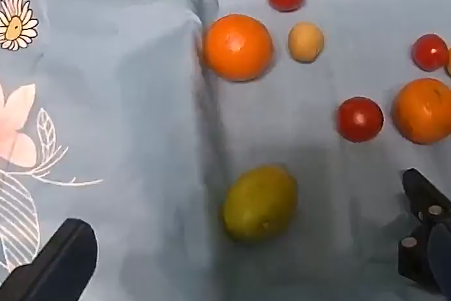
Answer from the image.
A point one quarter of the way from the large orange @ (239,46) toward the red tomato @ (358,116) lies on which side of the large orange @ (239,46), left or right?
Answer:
Right.
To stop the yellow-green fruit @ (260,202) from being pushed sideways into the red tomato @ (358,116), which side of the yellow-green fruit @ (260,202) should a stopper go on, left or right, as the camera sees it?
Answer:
Right.
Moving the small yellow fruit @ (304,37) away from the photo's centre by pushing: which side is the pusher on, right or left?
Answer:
Left.
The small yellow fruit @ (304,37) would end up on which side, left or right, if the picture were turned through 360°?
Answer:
Right.
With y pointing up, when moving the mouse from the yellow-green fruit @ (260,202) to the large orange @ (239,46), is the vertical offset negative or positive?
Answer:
Positive.
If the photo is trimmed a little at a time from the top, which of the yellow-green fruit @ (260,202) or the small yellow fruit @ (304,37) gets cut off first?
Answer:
The small yellow fruit.
